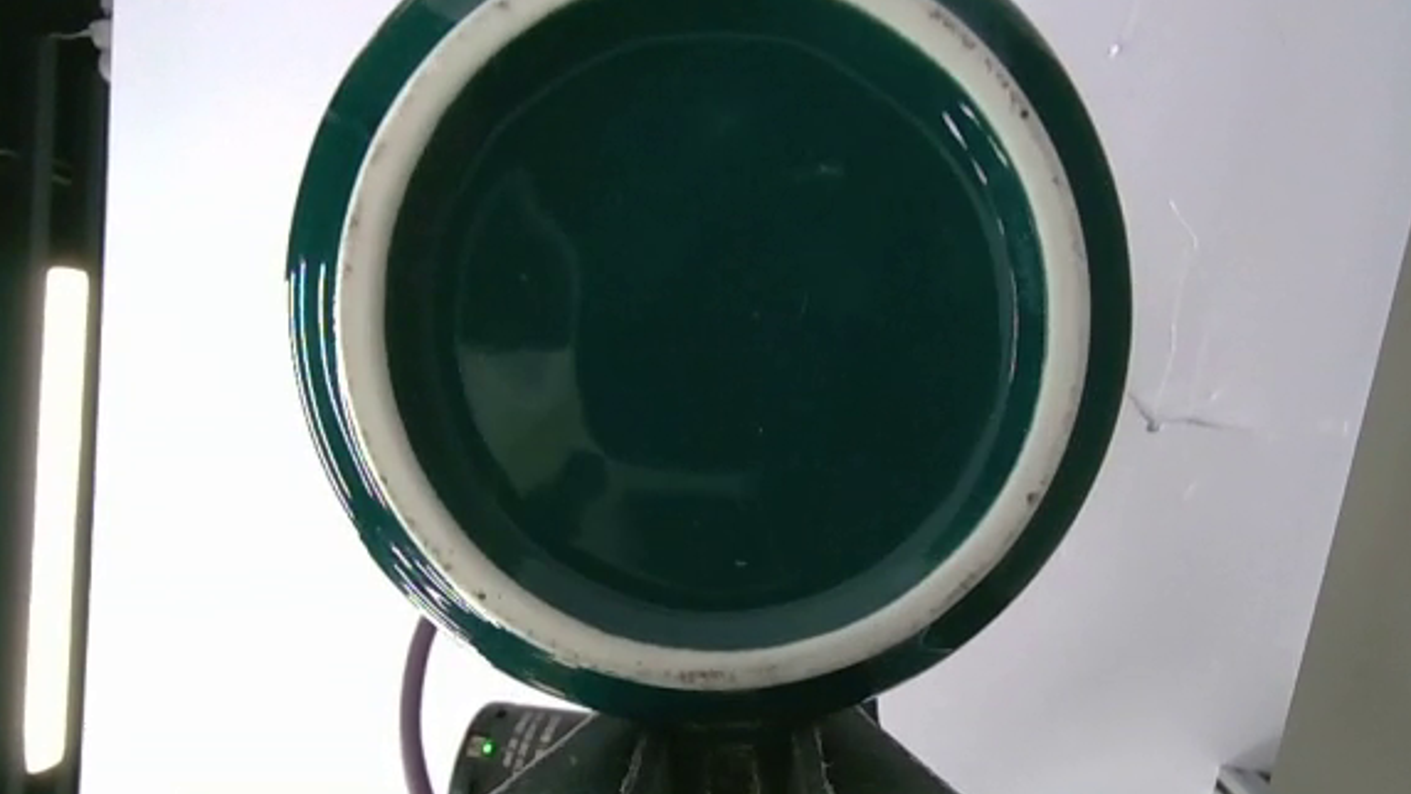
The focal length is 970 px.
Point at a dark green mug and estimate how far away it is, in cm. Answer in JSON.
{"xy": [709, 257], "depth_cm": 9.4}
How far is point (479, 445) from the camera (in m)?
0.095
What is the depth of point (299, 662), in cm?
75.6
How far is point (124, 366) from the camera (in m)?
0.721
